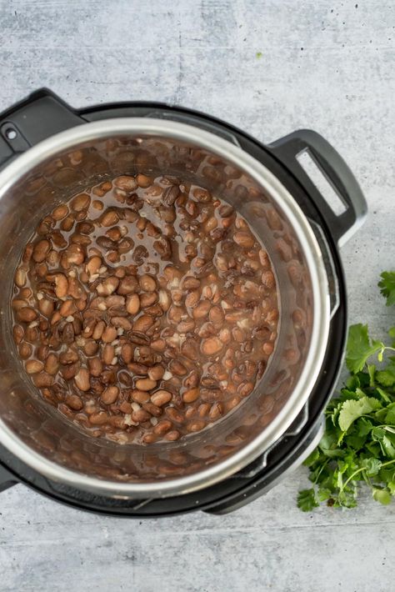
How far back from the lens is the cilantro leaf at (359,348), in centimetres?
approximately 80.3 centimetres
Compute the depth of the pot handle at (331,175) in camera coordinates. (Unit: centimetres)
approximately 72.3 centimetres
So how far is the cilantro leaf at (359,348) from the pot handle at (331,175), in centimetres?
approximately 14.8 centimetres
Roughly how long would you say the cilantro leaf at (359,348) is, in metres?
approximately 0.036 metres
